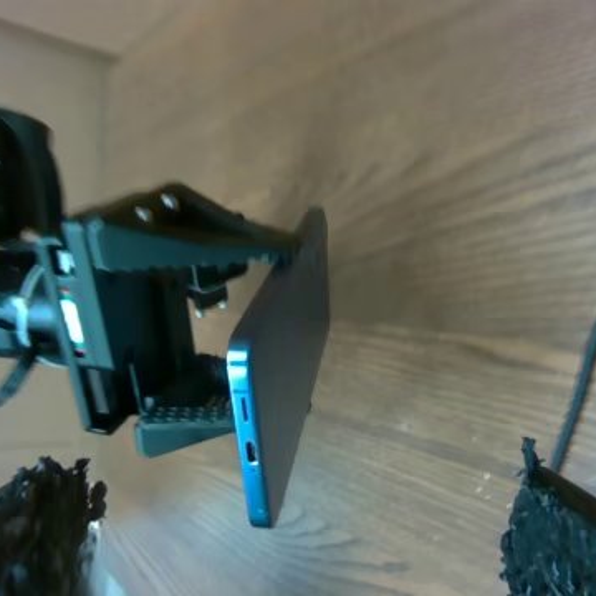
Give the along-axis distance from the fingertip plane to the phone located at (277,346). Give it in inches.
About 3.7 in, forward only.
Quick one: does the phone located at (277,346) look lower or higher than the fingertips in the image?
In the image, the phone located at (277,346) appears higher than the fingertips.
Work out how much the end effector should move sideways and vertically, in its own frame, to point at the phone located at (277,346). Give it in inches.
Shift 0.4 in to the left and 0.9 in down.
